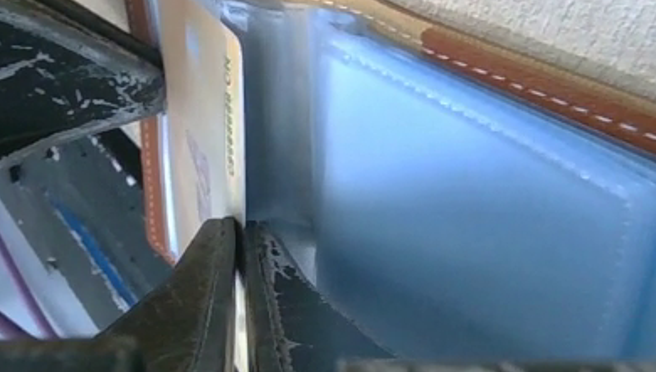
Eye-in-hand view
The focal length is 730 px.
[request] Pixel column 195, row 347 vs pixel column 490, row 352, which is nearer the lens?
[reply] Pixel column 195, row 347
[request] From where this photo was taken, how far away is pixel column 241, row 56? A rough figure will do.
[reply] 0.13 m
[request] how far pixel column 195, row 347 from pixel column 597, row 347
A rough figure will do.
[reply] 0.05 m
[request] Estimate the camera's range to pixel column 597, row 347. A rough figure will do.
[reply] 0.10 m
